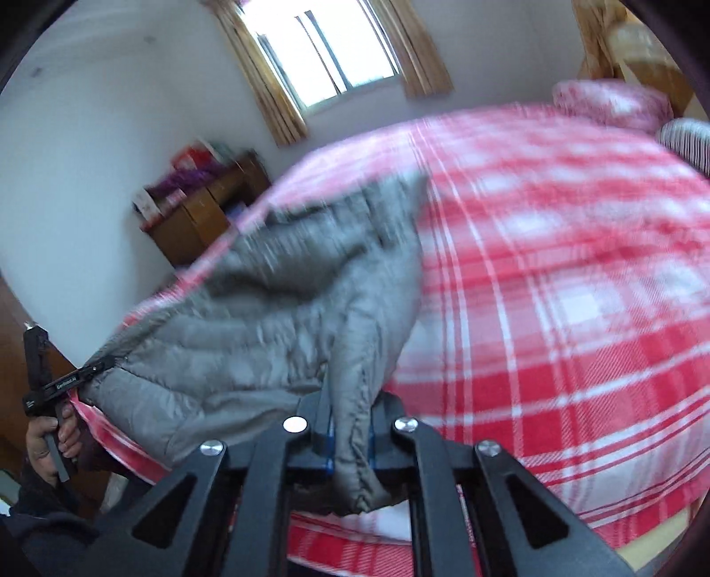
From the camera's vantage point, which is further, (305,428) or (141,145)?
(141,145)

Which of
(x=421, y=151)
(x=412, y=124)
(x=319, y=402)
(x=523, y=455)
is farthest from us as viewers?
(x=412, y=124)

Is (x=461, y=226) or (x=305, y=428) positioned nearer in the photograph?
(x=305, y=428)

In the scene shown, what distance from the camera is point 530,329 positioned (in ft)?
0.60

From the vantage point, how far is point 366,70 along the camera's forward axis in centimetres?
162.1

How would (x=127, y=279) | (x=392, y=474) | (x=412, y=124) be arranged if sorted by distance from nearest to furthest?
1. (x=392, y=474)
2. (x=412, y=124)
3. (x=127, y=279)

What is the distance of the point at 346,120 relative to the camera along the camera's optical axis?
75.32 inches

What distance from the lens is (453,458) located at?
0.209ft

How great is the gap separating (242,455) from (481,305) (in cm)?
22.2

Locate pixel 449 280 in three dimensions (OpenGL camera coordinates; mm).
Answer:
(105, 24, -262)

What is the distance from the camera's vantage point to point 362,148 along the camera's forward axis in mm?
1049

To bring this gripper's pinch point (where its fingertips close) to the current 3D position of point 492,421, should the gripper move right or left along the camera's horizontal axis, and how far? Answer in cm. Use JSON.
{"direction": "right", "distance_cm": 9.4}

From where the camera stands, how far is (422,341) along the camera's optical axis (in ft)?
0.73

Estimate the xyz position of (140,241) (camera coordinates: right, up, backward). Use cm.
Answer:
(-162.7, 49.7, -165.4)

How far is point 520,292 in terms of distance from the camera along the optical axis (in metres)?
0.21

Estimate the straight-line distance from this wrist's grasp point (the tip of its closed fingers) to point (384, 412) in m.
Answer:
0.04

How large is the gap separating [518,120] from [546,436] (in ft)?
3.54

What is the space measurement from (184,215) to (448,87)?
6.964 ft

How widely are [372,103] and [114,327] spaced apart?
2614 millimetres

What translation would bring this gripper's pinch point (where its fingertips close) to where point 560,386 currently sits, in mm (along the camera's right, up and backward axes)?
(146, -20, -9)

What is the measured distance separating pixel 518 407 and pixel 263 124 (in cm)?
270.0

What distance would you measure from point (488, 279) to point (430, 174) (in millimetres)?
379

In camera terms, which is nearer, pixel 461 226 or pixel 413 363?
pixel 413 363

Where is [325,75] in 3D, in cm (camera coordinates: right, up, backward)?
(-17.4, 194.7, -169.9)

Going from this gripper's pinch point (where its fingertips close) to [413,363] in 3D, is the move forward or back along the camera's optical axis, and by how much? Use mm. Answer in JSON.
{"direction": "forward", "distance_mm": 80}

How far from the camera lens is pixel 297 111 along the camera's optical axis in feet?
6.17

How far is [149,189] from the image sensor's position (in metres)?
1.53
